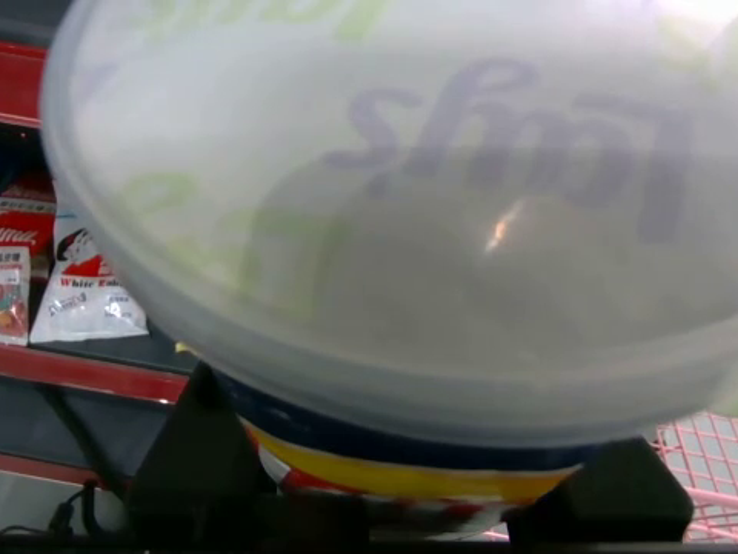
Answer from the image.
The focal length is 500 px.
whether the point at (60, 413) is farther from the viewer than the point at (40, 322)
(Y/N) Y.
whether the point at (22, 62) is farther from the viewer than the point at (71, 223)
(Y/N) N.
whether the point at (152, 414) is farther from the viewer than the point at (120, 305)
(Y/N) Y.
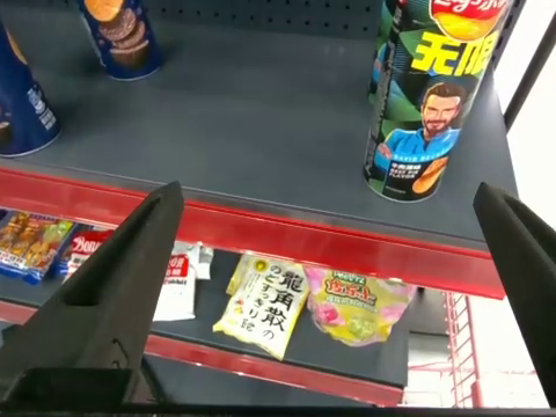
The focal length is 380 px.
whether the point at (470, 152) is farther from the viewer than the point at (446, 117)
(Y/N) Y.
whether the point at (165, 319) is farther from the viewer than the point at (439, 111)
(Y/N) Y.
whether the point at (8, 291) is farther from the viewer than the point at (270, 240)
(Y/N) Y.
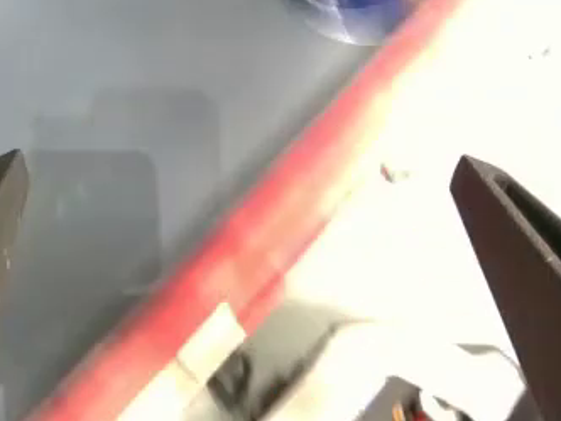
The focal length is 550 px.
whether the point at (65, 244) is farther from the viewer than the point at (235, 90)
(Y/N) N.
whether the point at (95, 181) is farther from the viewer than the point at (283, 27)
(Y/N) N.
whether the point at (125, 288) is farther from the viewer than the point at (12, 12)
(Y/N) N.
